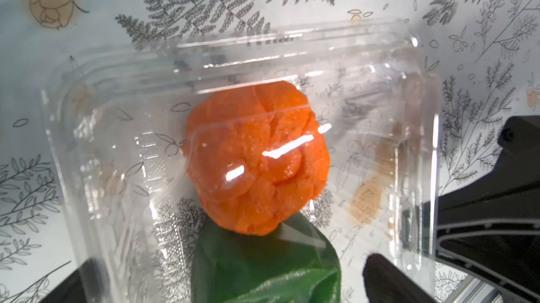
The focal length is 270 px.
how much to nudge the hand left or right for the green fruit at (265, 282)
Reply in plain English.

The side-to-side move that centers the gripper on the green fruit at (265, 282) is 1.3 centimetres right.

